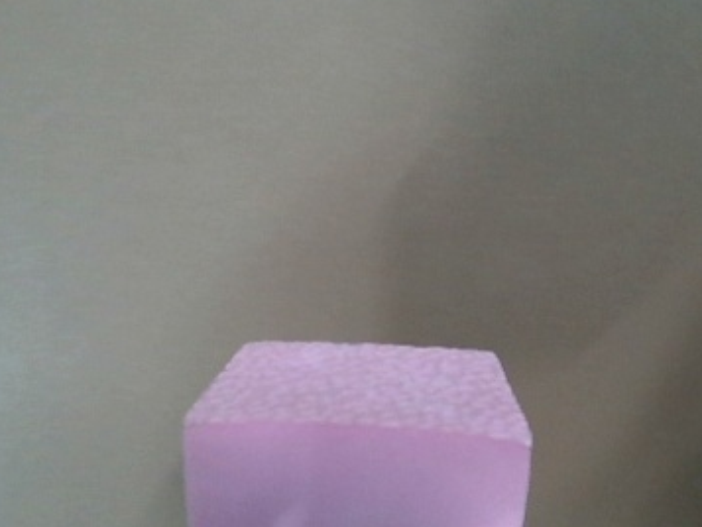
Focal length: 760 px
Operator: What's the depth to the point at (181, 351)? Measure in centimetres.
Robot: 25.4
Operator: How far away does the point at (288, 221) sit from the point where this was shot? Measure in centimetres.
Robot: 24.9
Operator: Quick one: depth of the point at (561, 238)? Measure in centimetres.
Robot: 25.6
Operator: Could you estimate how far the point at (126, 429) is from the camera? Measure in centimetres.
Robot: 25.7
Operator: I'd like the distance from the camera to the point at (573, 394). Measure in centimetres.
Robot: 26.7
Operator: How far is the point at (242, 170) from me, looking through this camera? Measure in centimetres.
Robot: 24.6
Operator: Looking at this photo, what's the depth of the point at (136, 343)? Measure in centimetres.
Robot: 25.3
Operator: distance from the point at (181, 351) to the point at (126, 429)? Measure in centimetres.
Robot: 3.3
